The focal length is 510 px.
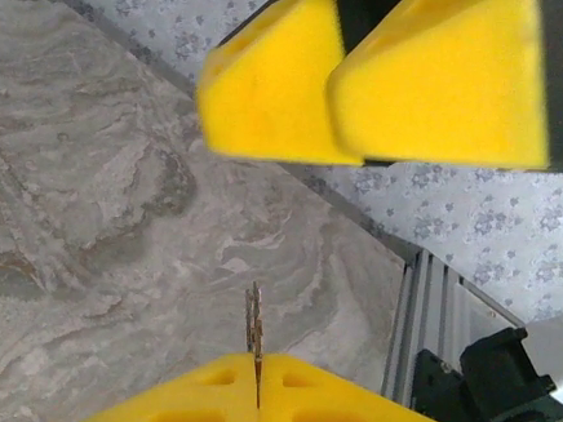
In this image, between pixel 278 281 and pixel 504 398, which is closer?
pixel 504 398

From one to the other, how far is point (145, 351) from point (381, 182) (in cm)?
42.1

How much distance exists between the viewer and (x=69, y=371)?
0.375 meters

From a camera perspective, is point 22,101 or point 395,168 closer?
point 22,101

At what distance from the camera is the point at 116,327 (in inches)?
16.68

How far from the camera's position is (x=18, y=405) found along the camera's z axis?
339mm

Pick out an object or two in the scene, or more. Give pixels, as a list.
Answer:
- key (253, 323)

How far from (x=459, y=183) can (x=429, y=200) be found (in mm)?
45

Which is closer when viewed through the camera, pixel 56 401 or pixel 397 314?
pixel 56 401

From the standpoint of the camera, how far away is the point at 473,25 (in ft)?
0.257

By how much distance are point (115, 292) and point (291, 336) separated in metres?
0.191

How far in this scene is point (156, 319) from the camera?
451 millimetres

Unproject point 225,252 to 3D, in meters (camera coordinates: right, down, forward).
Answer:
(-0.063, 0.046, 0.561)

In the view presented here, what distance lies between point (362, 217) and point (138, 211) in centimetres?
35.3

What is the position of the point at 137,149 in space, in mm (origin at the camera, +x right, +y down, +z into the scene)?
(-172, -74, 590)

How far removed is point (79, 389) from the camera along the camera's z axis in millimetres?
371

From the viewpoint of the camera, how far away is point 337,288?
634 millimetres

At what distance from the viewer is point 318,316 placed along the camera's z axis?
0.581 m
